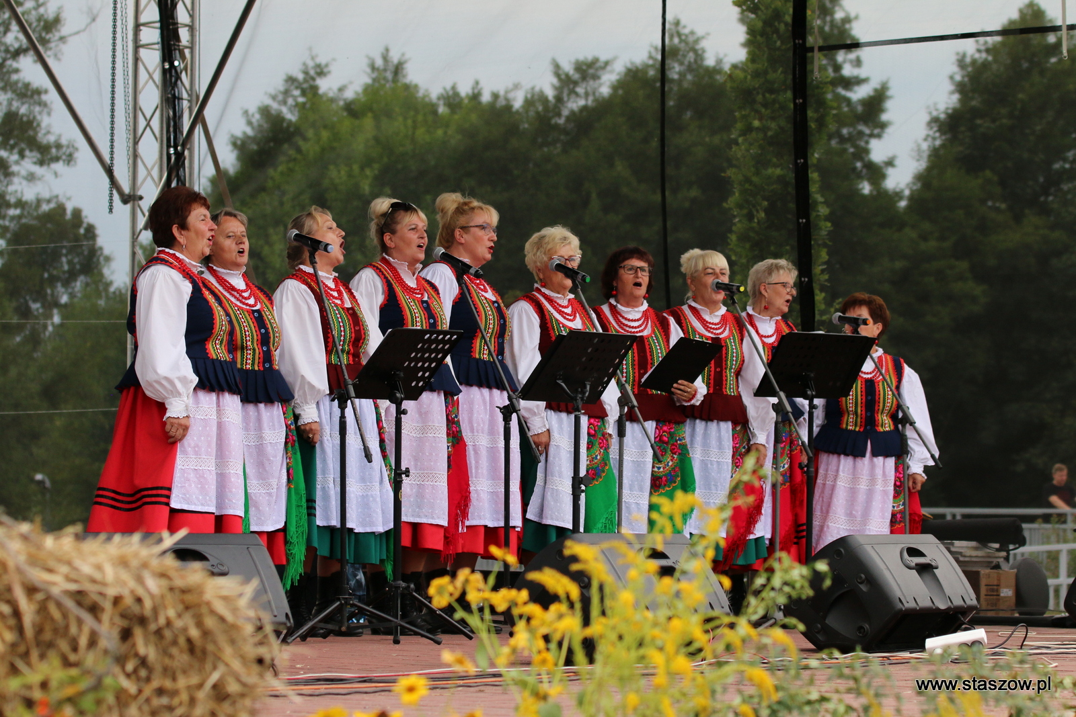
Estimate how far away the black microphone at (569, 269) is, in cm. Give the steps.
Opposite edges: (551, 258), (589, 282)
True size parallel to the image plane ≈ 17.7 cm
Size in pixels = sqrt((589 - 551)^2 + (282 - 258)^2) = 45 px
Focal length ≈ 2510 px
Distance from the camera = focal length * true size / size in pixels = 2510 * 17.7 / 45 = 987.3 cm
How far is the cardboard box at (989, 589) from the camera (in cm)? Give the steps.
Opposite edges: (963, 573), (1016, 573)
True size parallel to the image plane ≈ 27.1 cm
Size in pixels = 1016 - 963 = 53 px
Distance from the camera = focal length * true size / size in pixels = 2510 * 27.1 / 53 = 1283.4 cm
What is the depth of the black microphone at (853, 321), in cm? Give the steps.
Opposite edges: (832, 315), (870, 323)
True size parallel to the image plane ≈ 18.3 cm
Size in pixels = sqrt((870 - 832)^2 + (323 - 315)^2) = 39 px
Distance from the camera = focal length * true size / size in pixels = 2510 * 18.3 / 39 = 1177.8 cm
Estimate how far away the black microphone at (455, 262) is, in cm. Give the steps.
Opposite edges: (433, 250), (482, 278)
True size parallel to the image plane ≈ 20.8 cm
Size in pixels = sqrt((482 - 433)^2 + (278 - 250)^2) = 56 px
Distance from the camera = focal length * true size / size in pixels = 2510 * 20.8 / 56 = 932.3 cm
